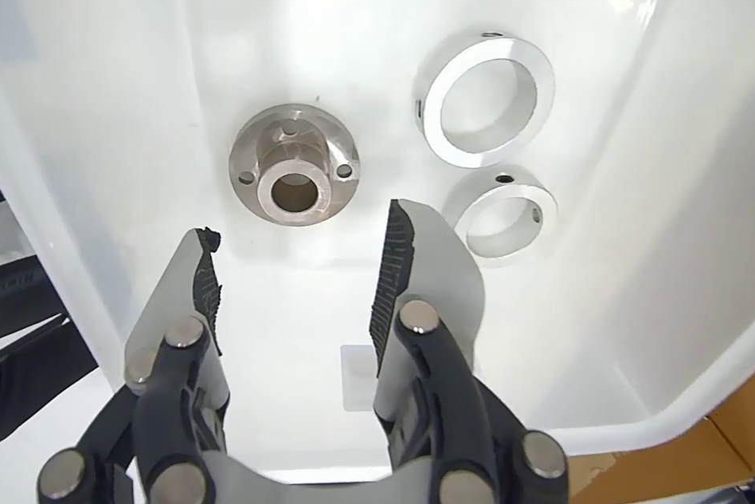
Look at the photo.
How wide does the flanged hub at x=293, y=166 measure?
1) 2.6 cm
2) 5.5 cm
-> 2
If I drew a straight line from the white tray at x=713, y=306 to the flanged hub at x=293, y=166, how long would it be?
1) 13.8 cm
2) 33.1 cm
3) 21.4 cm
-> 3
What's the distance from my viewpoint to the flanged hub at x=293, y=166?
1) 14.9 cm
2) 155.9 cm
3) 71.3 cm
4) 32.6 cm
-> 1
